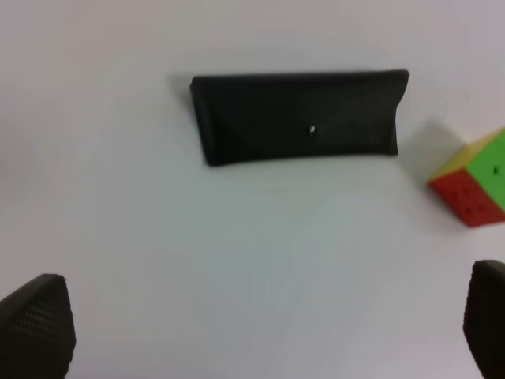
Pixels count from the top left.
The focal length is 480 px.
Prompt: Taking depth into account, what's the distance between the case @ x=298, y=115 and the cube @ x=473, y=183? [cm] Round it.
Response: 14 centimeters

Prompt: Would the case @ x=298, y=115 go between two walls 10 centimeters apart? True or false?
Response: true

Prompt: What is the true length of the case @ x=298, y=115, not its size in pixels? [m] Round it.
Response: 0.16 meters

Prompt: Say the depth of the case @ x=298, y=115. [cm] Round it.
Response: 37 centimeters

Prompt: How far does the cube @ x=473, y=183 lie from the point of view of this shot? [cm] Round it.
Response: 35 centimeters

